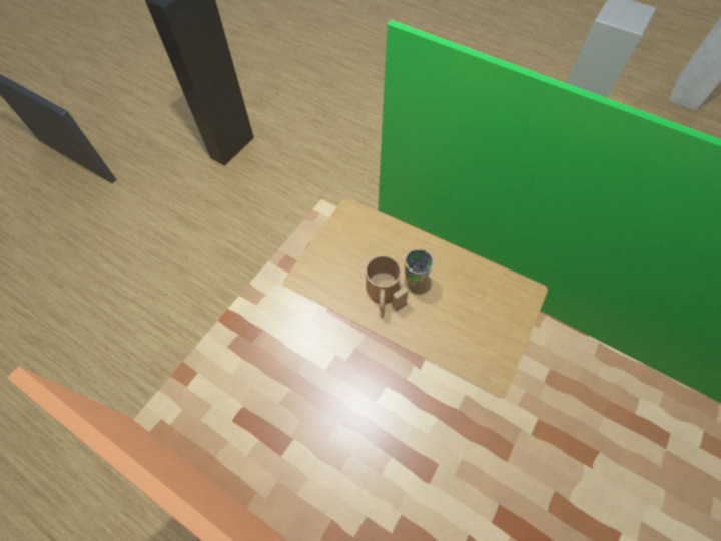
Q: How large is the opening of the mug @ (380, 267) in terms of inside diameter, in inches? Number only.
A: 3.1
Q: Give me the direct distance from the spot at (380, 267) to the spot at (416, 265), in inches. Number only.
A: 3.5
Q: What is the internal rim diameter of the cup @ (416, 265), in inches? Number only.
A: 2.4
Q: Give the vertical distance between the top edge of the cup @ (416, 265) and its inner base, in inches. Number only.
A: 3.4
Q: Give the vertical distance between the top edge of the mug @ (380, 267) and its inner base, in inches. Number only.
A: 2.9
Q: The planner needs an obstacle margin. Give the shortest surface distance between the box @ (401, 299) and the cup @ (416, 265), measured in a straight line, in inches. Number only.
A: 1.0
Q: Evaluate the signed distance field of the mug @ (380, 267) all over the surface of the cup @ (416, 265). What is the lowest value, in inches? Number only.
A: 0.4
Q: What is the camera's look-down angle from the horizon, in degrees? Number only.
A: 60
